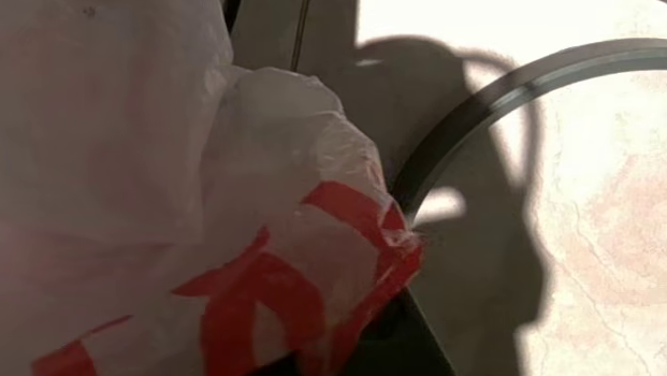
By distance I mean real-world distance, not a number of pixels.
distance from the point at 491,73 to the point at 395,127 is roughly 0.054 m
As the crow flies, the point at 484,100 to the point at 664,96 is 0.088 m.
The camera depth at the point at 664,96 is 0.378 m.
